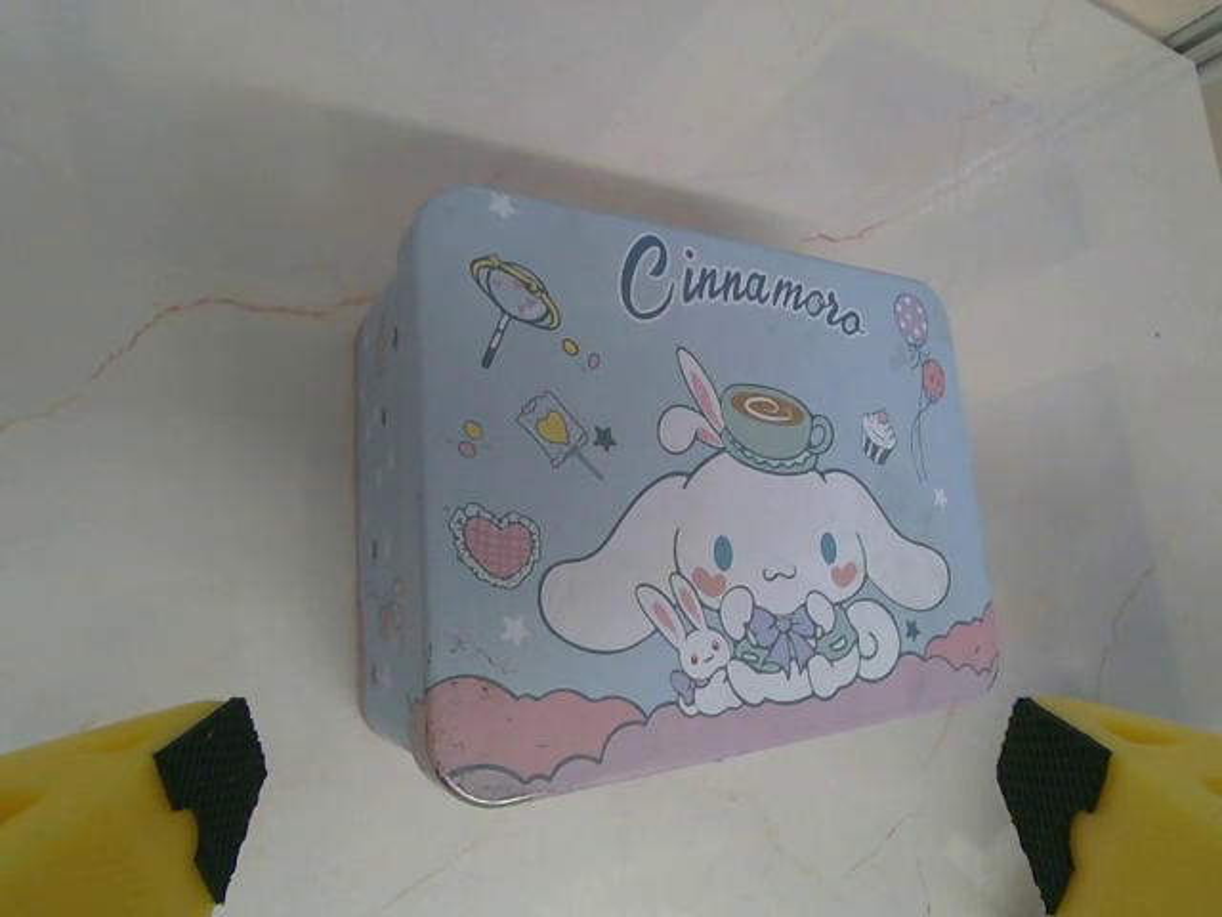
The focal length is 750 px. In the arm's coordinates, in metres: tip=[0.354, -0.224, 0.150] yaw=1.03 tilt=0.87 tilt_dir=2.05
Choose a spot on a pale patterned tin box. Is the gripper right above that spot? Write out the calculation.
Pale patterned tin box: pixel (669, 524)
Going straight down, the gripper lands at: (464, 710)
Error right in the image: about 0.046 m
Error up in the image: about 0.039 m
Image right, in the arm's axes = (cos(yaw), sin(yaw)) = (cos(1.03), sin(1.03)) = (0.515, 0.857)
Image up, in the arm's axes = (-sin(yaw), cos(yaw)) = (-0.857, 0.515)
Move = error right * image right + error up * image up = 0.046 * (0.515, 0.857) + 0.039 * (-0.857, 0.515) = (-0.010, 0.060) m
Goal = tip + move = (0.354, -0.224) + (-0.010, 0.060) = (0.344, -0.164) m
Length of the move = sqrt((-0.010)^2 + 0.060^2) = 0.061 m
Lined up (within 0.02 m)? 0.061 >= 0.02, so no
